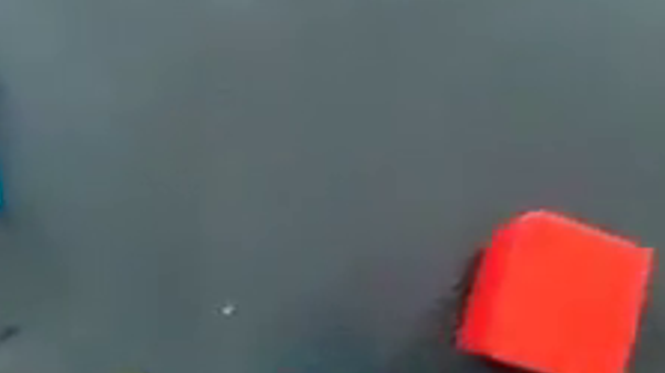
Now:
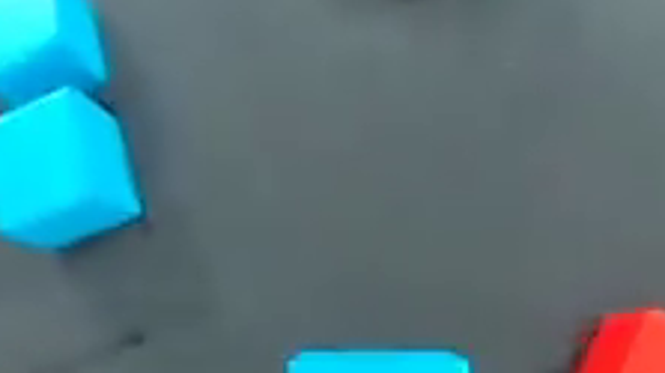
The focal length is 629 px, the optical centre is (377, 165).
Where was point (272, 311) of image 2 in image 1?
[140, 282]
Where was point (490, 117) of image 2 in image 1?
[339, 51]
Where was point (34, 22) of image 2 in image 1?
out of view
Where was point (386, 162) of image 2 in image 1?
[236, 112]
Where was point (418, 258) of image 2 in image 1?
[281, 204]
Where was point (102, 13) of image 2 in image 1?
out of view
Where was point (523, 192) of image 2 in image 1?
[383, 121]
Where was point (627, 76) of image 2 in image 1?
out of view
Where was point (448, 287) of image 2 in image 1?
[316, 231]
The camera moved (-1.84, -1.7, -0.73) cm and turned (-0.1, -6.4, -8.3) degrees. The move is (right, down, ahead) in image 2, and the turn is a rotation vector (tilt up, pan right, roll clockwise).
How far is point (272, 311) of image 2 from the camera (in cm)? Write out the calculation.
In image 1: (140, 282)
Lens distortion: too large to triangulate
Estimated depth ≈ 15.8 cm
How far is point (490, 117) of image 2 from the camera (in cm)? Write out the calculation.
In image 1: (339, 51)
Lens distortion: small
Without the rotation = (339, 51) rotated by (0.1, 6.4, 8.3) degrees = (426, 51)
Parallax in y = 51 − 117 = -66 px
Pixels from centre = 51 − 165 = -114 px
Depth = (focal length × move down − pixels from centre × move ahead) ÷ parallax = (629 × (-1.7) − (-114) × (-0.73)) ÷ (-66) = (-1069.3 − 83.22) ÷ (-66) = -1152.52 ÷ (-66) = 17.5 cm
